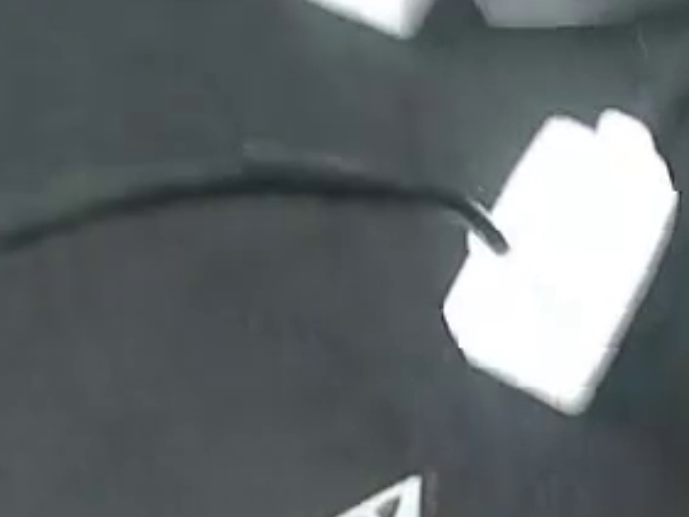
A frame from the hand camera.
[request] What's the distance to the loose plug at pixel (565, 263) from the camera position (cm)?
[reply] 22 centimeters.
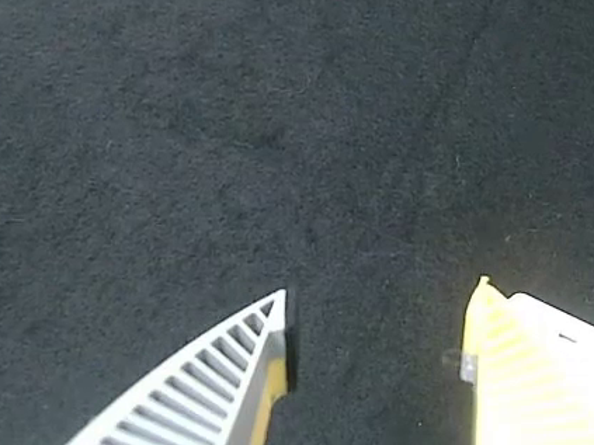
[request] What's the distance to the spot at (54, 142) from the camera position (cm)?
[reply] 25 centimeters.
